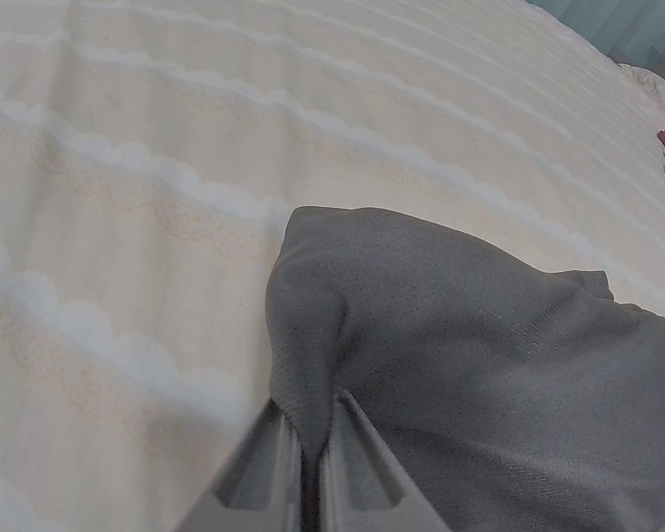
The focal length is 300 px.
| lens-to-spot at pixel 354,150 distance (cm) | 16 |
| lens-to-spot at pixel 270,242 distance (cm) | 13 |
| lens-to-spot at pixel 202,23 distance (cm) | 18 |
| lens-to-spot at pixel 185,273 distance (cm) | 11 |
